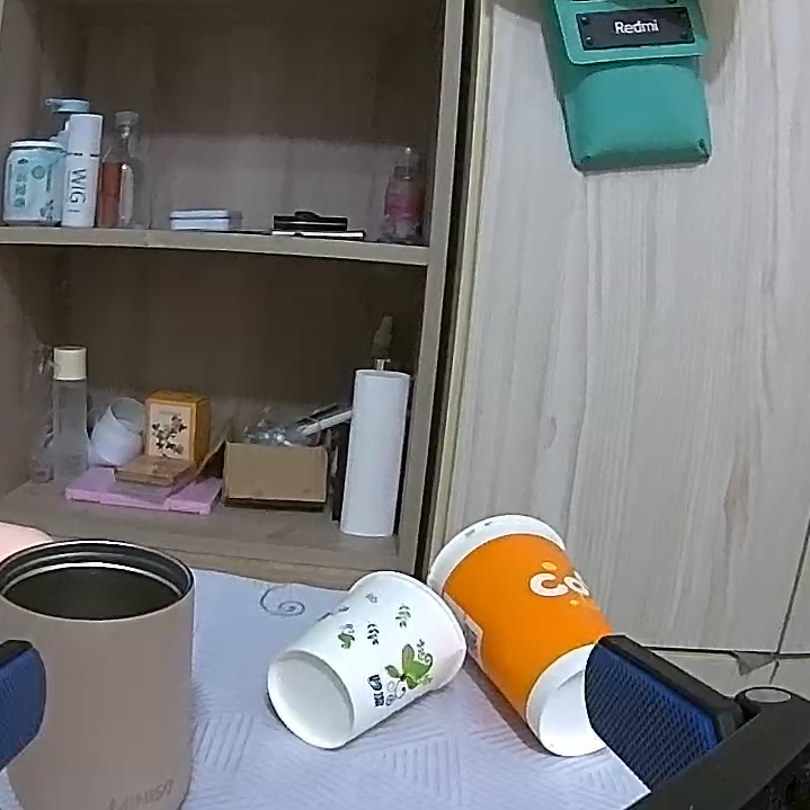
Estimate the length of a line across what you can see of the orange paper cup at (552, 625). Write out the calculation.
Real size ≈ 6.7 cm
Edges: (482, 669), (593, 600)
Size in pixels = √((593 - 482)² + (669 - 600)²) = 131 px
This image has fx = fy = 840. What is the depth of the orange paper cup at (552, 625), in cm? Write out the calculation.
Depth = focal length × real size / size in pixels = 840 × 6.7 / 131 = 43.0 cm
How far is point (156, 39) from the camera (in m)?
0.991
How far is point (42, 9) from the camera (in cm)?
83.3
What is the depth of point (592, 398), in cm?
73.1
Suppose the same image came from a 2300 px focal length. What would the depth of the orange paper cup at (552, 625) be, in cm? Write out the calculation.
Depth = focal length × real size / size in pixels = 2300 × 6.7 / 131 = 117.6 cm
